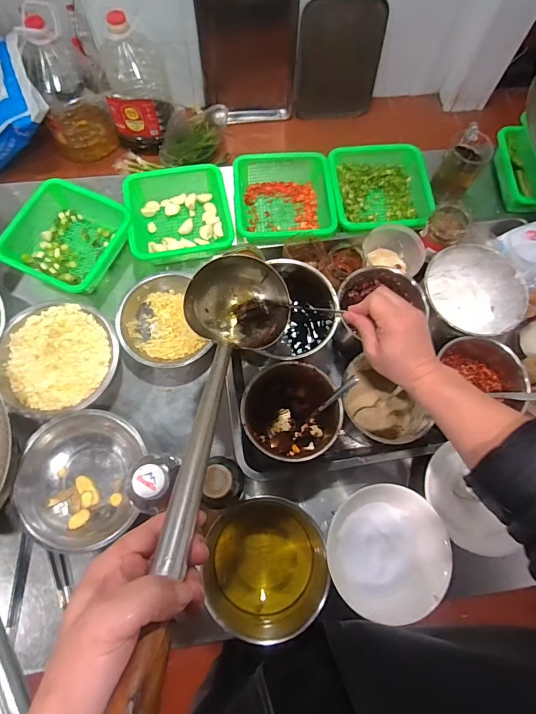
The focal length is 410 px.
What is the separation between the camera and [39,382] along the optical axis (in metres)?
0.62

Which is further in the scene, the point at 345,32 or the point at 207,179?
the point at 345,32

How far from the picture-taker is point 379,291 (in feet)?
1.54

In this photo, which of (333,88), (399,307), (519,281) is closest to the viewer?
(399,307)

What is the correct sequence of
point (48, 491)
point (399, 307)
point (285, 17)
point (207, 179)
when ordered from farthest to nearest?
point (285, 17), point (207, 179), point (48, 491), point (399, 307)

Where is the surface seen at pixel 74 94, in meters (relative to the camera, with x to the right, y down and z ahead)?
(-0.872, -1.182, 1.831)

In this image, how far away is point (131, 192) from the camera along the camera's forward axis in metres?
0.72

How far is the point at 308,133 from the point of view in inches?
85.42

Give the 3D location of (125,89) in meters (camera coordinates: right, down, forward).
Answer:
(-0.654, -1.228, 1.867)

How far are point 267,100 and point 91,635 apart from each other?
224.4 cm

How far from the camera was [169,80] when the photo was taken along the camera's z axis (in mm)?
1843

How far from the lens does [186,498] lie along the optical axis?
12.14 inches

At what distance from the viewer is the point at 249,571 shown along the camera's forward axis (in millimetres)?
562

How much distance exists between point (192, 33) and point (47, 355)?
66.82 inches

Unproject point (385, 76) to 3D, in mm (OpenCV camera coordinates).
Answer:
(585, -1398, 2021)

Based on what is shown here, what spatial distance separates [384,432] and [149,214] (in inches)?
22.43

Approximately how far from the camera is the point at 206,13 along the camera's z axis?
1.63m

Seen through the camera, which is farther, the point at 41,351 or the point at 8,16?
the point at 8,16

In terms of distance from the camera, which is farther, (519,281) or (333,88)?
(333,88)

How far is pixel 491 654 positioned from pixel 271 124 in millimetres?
2284

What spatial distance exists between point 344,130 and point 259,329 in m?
2.09

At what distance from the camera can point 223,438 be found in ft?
2.06

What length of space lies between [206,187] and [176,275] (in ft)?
0.67
